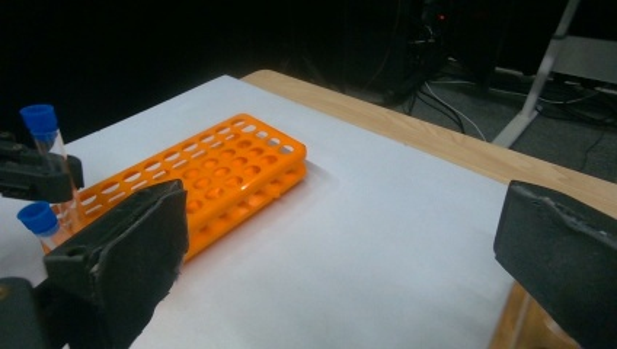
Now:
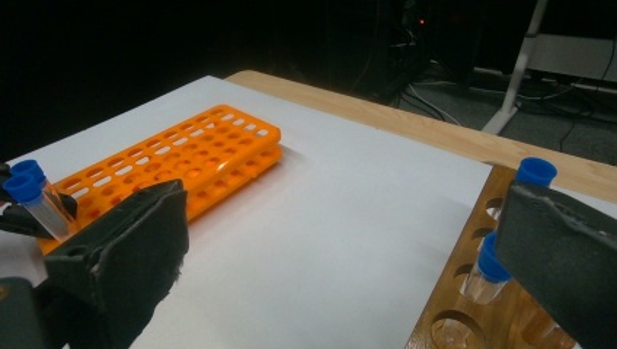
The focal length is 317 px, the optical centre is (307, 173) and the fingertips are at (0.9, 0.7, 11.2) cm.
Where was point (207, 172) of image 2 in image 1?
[230, 192]
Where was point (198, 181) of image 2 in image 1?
[220, 202]
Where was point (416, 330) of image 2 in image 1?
out of view
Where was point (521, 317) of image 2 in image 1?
out of view
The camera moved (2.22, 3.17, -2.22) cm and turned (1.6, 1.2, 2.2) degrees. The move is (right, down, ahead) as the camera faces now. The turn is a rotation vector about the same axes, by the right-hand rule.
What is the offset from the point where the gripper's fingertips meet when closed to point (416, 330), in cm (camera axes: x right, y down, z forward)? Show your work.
Match in image 1: out of view, so can't triangulate
Depth by eye ≈ 14.4 cm
Right of the camera = (x - centre x) · depth / focal length = (416 - 307) · 14.4 / 317 = 5.0 cm
Down from the camera = (y - centre y) · depth / focal length = (330 - 173) · 14.4 / 317 = 7.1 cm
Offset = (right, down, depth) - fingertips = (5.0, 7.1, 14.4) - (0.9, 0.7, 11.2) = (4.1, 6.4, 3.2) cm
Between the fingers? no
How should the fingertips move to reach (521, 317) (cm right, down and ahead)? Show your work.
Match in image 1: out of view, so can't triangulate
Depth by eye ≈ 14.3 cm
Right of the camera = (x - centre x) · depth / focal length = (521 - 307) · 14.3 / 317 = 9.7 cm
Down from the camera = (y - centre y) · depth / focal length = (317 - 173) · 14.3 / 317 = 6.5 cm
Offset = (right, down, depth) - fingertips = (9.7, 6.5, 14.3) - (0.9, 0.7, 11.2) = (8.8, 5.8, 3.1) cm
Between the fingers? no
